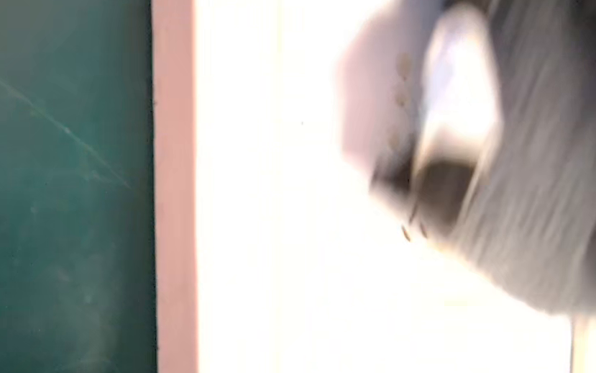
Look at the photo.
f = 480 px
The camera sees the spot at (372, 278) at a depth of 4.3 inches.
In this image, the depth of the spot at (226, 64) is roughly 3.0 inches.
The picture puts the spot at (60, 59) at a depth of 3.2 inches.
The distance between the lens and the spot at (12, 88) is 3.0 inches.
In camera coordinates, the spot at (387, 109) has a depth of 4.4 inches.
